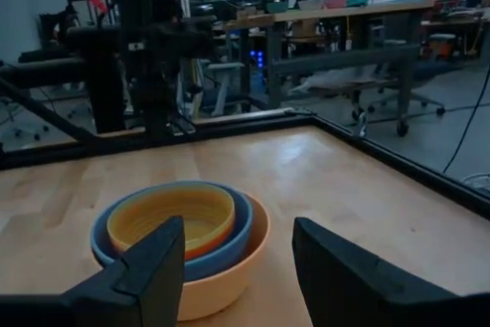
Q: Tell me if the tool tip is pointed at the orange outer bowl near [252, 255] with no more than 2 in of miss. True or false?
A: false
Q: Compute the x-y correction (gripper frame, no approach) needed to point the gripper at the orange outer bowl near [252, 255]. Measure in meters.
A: Shift 0.028 m right and 0.094 m down.
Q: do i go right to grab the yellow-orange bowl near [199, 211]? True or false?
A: false
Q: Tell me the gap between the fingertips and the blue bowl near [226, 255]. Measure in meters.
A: 0.145 m in a straight line.
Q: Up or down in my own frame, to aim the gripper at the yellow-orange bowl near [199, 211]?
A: You'd move down.
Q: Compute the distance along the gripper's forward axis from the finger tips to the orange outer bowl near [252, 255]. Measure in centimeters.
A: About 12.0 cm.
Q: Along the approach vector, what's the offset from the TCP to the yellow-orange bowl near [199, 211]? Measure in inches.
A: 8.4 in forward.
